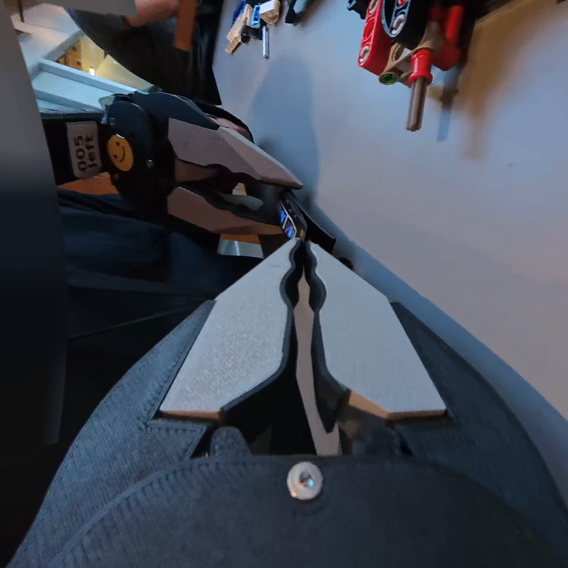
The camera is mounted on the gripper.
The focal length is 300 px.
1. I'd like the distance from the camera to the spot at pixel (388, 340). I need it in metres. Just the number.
0.081
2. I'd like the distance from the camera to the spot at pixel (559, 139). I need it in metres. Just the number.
0.069
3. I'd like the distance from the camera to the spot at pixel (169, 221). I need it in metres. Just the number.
0.242
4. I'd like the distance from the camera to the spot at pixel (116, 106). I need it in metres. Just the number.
0.218
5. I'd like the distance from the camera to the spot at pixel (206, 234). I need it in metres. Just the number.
0.372
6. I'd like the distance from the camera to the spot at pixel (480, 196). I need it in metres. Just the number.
0.087
